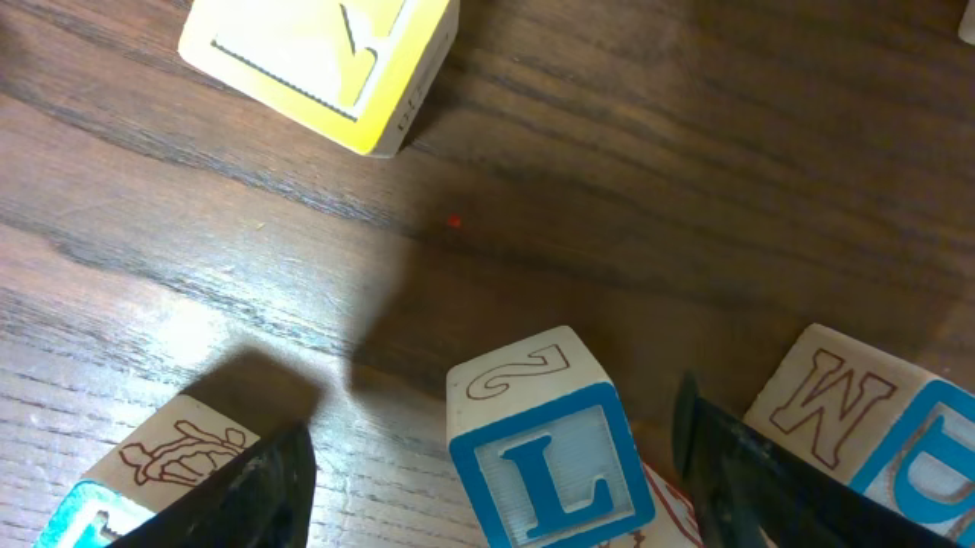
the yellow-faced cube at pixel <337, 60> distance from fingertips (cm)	7.2
